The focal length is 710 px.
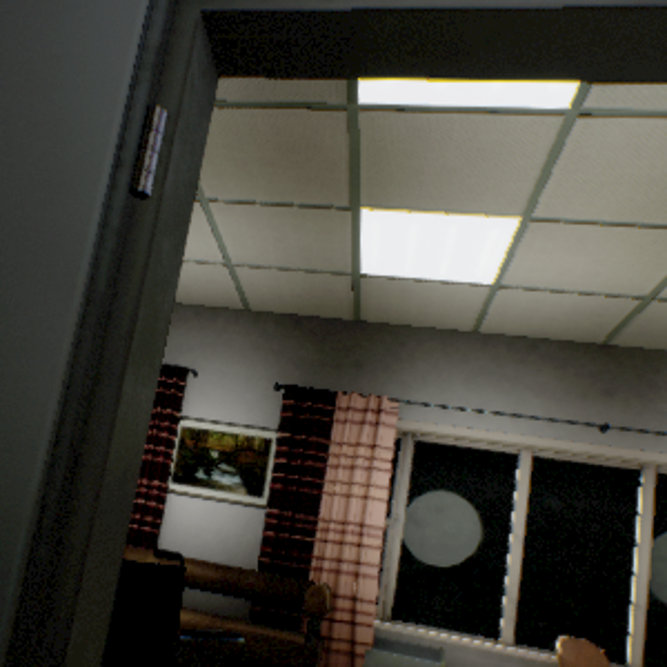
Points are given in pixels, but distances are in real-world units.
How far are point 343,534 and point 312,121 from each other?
132 inches

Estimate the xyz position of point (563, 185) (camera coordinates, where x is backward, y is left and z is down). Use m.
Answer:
(-4.30, -1.19, -0.76)

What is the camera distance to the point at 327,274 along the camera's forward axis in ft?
18.8

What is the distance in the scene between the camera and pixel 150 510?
589cm

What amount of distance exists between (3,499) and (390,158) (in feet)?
11.3

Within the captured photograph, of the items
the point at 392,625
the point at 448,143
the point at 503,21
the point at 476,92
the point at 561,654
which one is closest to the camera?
the point at 503,21

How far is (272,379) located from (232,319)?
2.32 ft

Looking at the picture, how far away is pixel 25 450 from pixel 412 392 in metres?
5.41

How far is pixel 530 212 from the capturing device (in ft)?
15.2

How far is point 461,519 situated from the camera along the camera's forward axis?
6172mm

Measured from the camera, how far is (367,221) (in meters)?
4.87

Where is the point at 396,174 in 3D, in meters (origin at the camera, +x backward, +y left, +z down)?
(-4.33, -0.32, -0.87)

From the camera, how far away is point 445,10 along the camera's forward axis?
58.7 inches

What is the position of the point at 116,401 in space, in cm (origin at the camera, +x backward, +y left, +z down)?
(-125, 40, 13)

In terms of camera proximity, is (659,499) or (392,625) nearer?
(392,625)

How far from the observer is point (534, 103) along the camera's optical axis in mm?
3686

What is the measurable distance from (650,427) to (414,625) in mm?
2459

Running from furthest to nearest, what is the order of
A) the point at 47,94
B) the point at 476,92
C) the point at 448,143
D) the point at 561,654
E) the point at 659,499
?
the point at 659,499, the point at 561,654, the point at 448,143, the point at 476,92, the point at 47,94

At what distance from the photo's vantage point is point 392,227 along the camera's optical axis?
16.2 ft

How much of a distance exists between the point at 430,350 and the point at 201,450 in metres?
2.19

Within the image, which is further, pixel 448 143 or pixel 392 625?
pixel 392 625

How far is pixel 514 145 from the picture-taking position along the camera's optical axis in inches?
157

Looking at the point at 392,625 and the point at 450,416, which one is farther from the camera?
the point at 450,416
